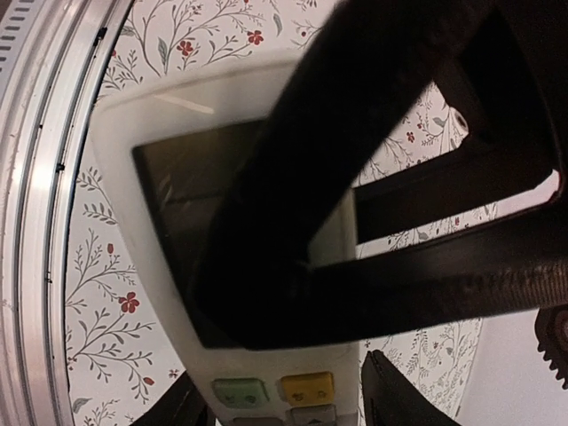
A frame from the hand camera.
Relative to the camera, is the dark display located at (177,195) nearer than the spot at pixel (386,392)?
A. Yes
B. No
A
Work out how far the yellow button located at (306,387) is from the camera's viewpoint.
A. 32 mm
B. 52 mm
B
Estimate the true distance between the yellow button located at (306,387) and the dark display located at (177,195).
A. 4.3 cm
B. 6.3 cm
A
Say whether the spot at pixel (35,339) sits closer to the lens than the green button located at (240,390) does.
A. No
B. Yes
A
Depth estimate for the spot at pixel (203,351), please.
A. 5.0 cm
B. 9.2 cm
A
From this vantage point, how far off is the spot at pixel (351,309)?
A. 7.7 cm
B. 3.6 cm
B
